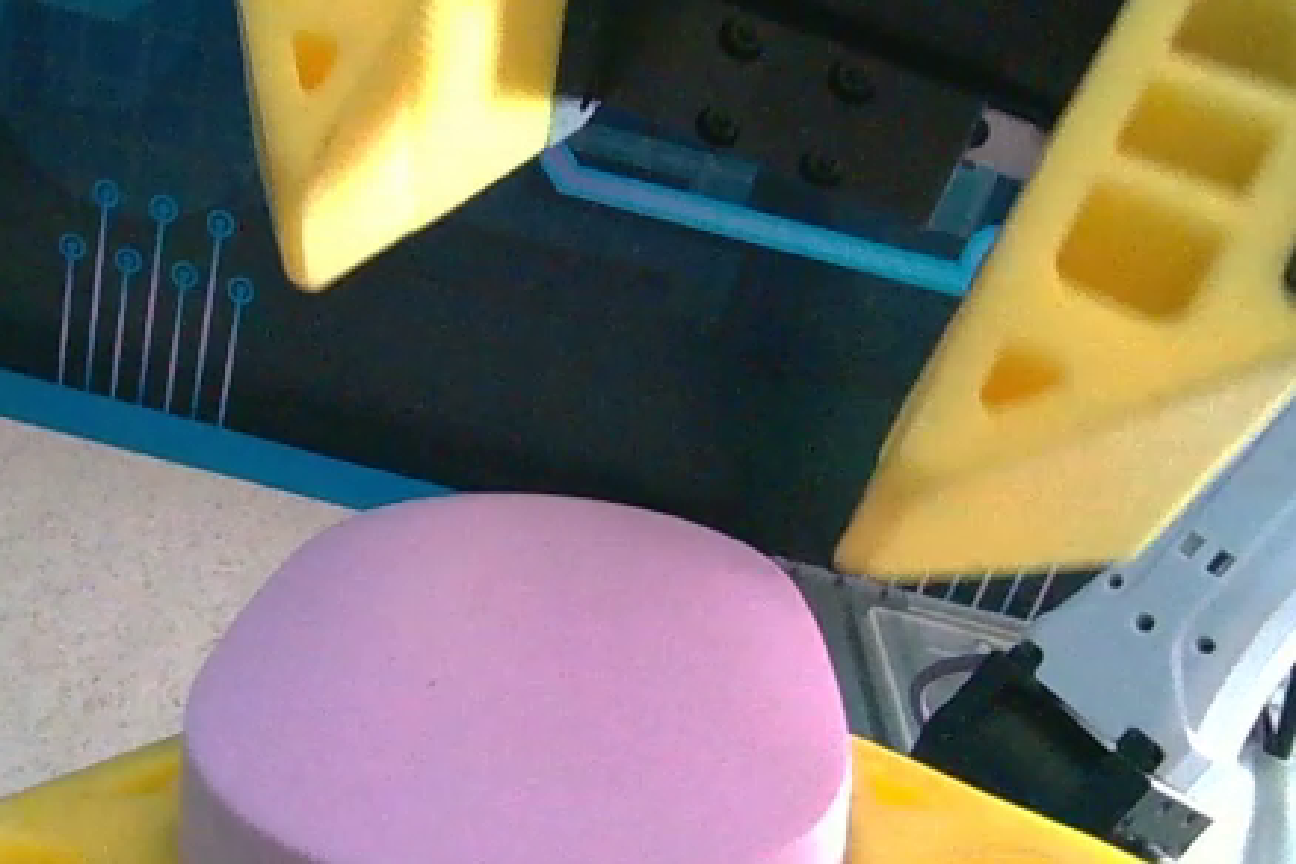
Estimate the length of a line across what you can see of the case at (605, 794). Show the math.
Real span ≈ 3.5 cm
Opposite edges: (184, 794), (847, 794)
Span in pixels = 847 - 184 = 663 px
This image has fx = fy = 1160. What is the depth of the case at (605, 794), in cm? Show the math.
Depth = focal length × real span / span in pixels = 1160 × 3.5 / 663 = 6.1 cm
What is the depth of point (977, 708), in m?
0.40
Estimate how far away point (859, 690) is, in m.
0.62
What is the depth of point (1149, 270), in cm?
9.2
